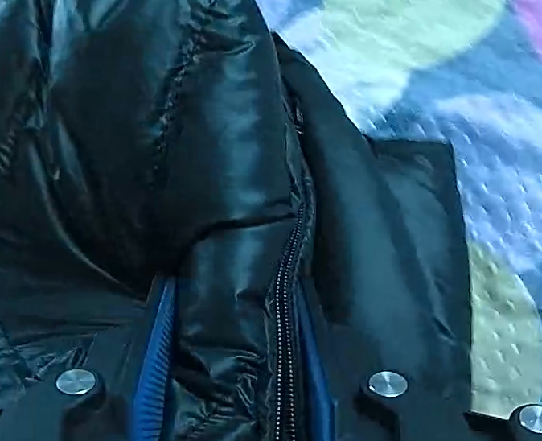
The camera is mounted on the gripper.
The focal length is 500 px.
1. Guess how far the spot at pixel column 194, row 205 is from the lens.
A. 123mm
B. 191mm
A.
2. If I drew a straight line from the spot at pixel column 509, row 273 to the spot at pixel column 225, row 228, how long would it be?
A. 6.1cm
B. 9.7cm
B.
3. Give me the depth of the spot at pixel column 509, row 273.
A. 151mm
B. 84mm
A.
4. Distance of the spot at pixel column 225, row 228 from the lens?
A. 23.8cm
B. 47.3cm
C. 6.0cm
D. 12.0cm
D.
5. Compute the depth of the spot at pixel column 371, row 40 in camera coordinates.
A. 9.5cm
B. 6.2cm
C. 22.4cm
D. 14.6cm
C.
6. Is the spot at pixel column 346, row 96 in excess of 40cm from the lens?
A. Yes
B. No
B.
